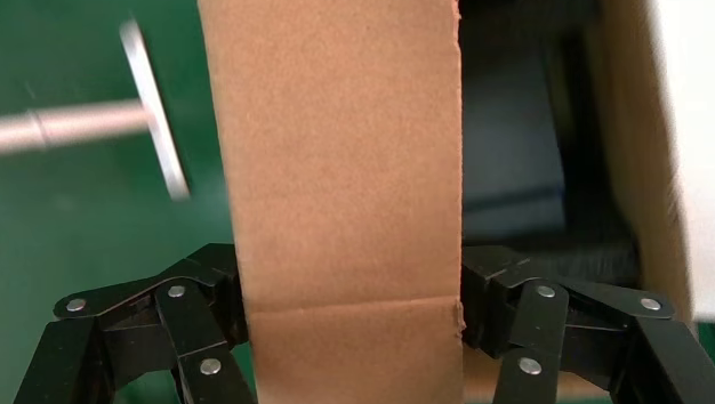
The distance from the camera to pixel (572, 217) minus the distance to pixel (637, 277) comes out to 91 millimeters.
The distance from the camera to pixel (529, 180) minus the distance to pixel (479, 7) comes out to 94 millimeters.
Pixel (509, 87) lies at roughly 610 millimeters from the camera.
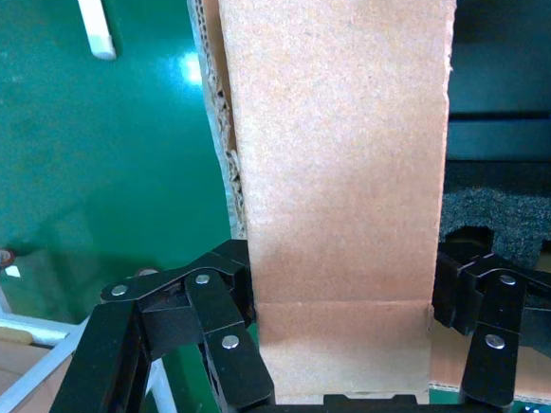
The distance from the camera to the small cardboard box @ (339, 139) minus the distance to pixel (356, 408) comes out to 37 millimeters.
Pixel (412, 79) lies at roughly 103 millimeters from the camera.
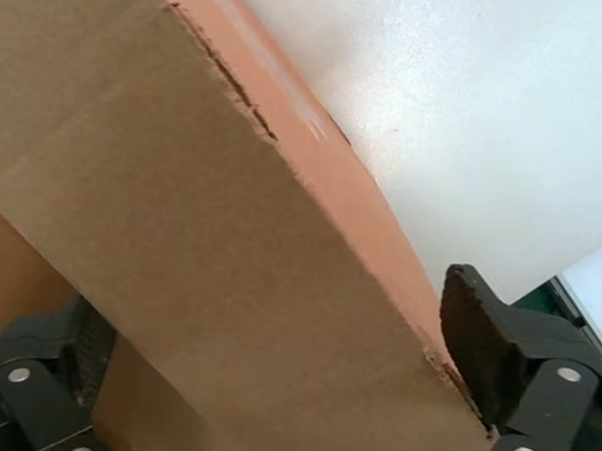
Pixel (107, 234) lies at roughly 113 millimeters from the camera.
